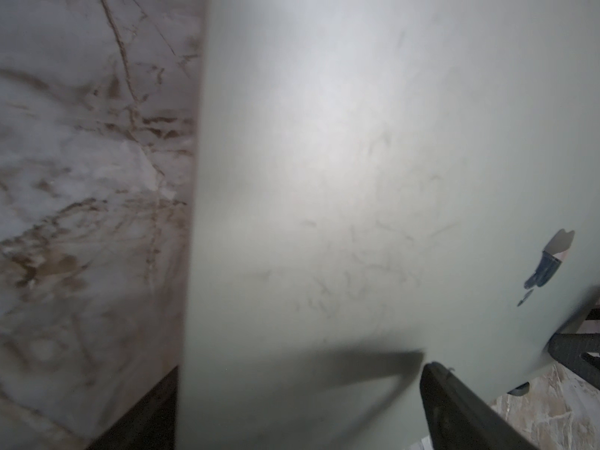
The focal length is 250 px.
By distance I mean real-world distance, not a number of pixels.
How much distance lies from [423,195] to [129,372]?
13.0cm

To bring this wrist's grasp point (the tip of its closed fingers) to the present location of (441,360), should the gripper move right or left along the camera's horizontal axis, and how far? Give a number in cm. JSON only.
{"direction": "right", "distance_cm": 5.8}

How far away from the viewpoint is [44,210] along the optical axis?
112mm

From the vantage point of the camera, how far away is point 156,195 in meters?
0.13

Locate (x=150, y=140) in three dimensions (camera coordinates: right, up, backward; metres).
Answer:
(-0.078, 0.041, -0.138)

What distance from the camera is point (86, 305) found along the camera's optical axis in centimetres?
10.9

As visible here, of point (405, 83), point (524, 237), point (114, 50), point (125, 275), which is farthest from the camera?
point (114, 50)

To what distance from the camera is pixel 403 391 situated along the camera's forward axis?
0.10 meters

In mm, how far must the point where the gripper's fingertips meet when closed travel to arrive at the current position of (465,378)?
91

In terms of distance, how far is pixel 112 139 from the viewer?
131 mm

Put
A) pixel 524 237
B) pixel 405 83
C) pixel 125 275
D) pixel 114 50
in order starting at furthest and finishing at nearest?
pixel 114 50 > pixel 125 275 > pixel 524 237 > pixel 405 83

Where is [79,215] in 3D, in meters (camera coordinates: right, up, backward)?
(-0.096, 0.004, -0.117)

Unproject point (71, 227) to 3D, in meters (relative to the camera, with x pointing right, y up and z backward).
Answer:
(-0.098, -0.001, -0.114)

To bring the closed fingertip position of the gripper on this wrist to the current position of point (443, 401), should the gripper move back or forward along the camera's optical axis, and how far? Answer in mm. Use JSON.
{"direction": "back", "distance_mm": 18}

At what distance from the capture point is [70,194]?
0.12 metres

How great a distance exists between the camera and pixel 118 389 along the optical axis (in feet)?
0.34

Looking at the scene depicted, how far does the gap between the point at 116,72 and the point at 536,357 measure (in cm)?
32.2

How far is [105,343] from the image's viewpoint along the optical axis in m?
0.11

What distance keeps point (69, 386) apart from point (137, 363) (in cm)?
2.2

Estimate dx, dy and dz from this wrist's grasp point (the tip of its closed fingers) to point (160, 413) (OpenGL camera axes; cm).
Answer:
(-4.3, 0.6, 2.3)

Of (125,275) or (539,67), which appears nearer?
(539,67)

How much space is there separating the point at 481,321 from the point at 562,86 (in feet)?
0.29

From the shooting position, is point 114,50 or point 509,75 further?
point 114,50

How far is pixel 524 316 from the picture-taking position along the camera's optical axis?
0.13 m

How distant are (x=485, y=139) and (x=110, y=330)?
15.0 cm

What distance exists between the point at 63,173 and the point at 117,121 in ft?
0.11

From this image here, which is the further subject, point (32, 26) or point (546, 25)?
point (32, 26)
